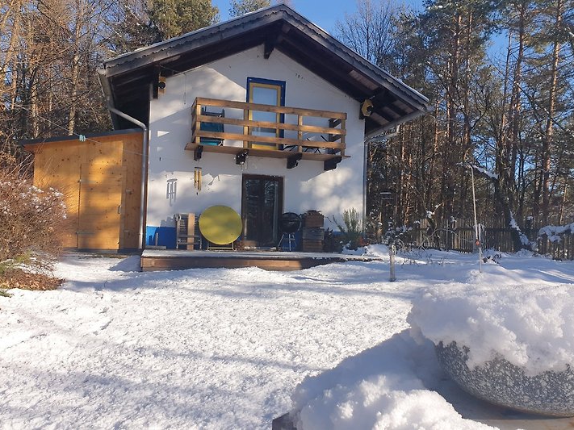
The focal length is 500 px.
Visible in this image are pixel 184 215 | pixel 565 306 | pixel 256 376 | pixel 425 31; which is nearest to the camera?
pixel 565 306

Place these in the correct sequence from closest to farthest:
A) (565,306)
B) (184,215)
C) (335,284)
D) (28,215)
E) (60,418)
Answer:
(565,306) < (60,418) < (28,215) < (335,284) < (184,215)

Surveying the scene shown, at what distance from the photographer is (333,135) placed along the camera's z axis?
518 inches

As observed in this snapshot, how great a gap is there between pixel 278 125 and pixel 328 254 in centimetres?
341

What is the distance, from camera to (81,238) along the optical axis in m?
12.9

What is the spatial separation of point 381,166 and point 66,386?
24953 mm

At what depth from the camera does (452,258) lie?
13.0m

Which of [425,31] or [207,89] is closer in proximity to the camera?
[207,89]

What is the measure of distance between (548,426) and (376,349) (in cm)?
73

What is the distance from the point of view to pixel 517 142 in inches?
907

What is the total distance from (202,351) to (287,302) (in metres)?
2.24

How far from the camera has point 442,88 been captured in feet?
82.7

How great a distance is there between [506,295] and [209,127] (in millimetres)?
11219

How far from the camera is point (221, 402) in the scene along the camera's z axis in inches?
148

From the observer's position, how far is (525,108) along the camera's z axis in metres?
23.1

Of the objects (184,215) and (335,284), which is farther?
(184,215)

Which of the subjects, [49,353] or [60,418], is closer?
[60,418]

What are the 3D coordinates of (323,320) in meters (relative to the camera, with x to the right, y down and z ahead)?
(0.44, 1.27, 6.04)

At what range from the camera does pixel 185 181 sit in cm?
1266

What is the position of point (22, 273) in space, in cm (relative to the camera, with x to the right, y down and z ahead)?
(-385, 86, 738)

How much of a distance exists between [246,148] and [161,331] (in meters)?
7.23

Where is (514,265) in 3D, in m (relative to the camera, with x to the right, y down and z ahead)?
(4.93, 1.08, 10.82)

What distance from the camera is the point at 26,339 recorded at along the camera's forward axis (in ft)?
17.0
